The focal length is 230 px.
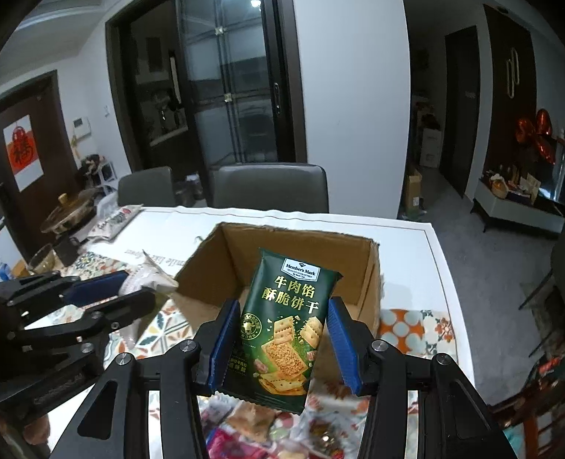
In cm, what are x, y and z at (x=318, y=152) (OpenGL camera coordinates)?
(20.5, 45.0, -126.4)

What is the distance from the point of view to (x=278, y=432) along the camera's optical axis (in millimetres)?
206

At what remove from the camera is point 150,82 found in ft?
6.084

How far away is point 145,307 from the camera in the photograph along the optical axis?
123 mm

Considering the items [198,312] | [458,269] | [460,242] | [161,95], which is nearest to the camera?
[198,312]

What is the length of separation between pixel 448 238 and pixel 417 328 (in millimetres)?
1667

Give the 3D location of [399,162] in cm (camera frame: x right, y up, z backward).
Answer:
(67.7, 39.3, -116.0)

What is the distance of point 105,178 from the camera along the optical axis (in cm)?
163.6

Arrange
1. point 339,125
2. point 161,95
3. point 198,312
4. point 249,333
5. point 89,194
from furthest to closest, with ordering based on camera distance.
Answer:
point 161,95 → point 339,125 → point 89,194 → point 198,312 → point 249,333

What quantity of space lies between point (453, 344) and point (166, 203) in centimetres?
101.3

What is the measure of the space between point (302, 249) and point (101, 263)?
2.061 ft

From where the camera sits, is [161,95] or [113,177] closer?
[113,177]

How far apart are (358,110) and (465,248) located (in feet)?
4.444

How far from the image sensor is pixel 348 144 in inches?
46.77

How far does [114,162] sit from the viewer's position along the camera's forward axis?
166.8 centimetres

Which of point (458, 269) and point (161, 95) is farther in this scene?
point (161, 95)

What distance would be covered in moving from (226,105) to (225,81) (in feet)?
0.571

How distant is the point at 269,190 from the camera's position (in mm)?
682

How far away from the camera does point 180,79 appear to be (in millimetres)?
1237

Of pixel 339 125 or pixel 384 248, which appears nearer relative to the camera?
pixel 384 248

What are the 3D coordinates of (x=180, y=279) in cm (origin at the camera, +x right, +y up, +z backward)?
(-12.6, -6.0, -25.8)

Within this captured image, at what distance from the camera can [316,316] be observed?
108 mm

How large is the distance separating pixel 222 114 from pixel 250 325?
1.553 metres
